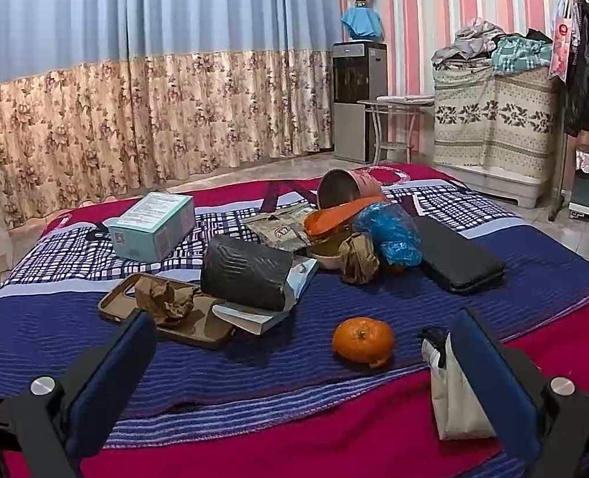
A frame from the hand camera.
### Find any tray and give the pixel.
column 185, row 324

### Can you see the box?
Yes

### Let me check the distance from pixel column 525, row 388 to the pouch at pixel column 453, row 399. I need it in cm.
Estimated: 13.8 cm.

### At which pixel can you see an orange, and how far away, in cm?
column 363, row 339, 25.3 cm

### What's the range from the camera to pixel column 468, row 151, in cm?
About 200.0 cm from the camera.

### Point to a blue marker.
I don't see any blue marker in this image.

### Nearer to camera: pixel column 290, row 200, or pixel column 69, row 23?
Pixel column 290, row 200 is in front.

